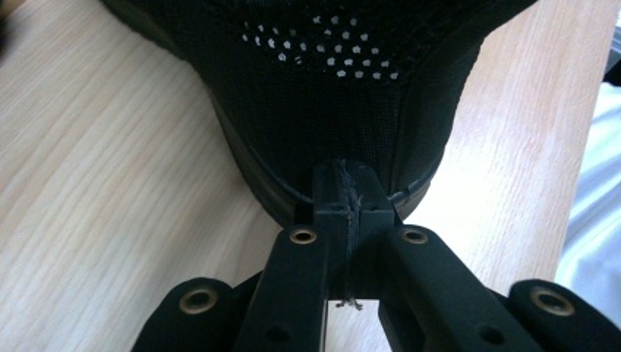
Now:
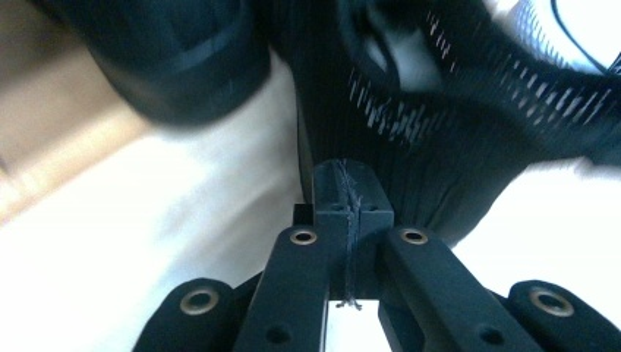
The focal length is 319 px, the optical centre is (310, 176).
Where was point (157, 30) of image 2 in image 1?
out of view
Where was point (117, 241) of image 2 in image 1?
out of view
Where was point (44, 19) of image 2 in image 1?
out of view
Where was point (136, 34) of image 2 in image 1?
out of view
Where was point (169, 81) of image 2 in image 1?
out of view
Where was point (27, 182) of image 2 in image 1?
out of view
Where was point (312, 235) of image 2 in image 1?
on the gripper
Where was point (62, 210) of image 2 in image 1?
out of view
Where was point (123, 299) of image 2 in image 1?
out of view
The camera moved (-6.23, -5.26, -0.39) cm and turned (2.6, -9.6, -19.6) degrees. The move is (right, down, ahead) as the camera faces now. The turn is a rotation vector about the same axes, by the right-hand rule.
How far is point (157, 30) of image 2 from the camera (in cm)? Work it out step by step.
Match in image 1: out of view, so can't triangulate
Estimated depth ≈ 12.9 cm
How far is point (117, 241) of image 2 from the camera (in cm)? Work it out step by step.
Match in image 1: out of view, so can't triangulate
Estimated depth ≈ 16.5 cm
